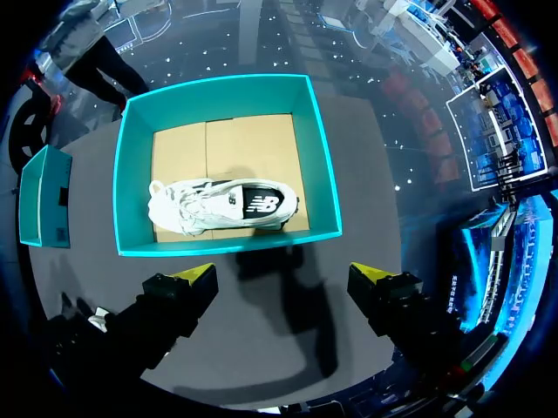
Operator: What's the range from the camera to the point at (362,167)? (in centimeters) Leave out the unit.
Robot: 45.5
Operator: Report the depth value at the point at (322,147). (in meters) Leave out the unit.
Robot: 0.290
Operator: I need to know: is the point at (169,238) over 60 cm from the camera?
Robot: nope
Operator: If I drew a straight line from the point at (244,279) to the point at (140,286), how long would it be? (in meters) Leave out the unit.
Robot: 0.272
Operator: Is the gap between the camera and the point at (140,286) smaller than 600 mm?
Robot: yep
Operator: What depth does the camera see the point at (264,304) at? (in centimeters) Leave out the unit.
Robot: 36.5
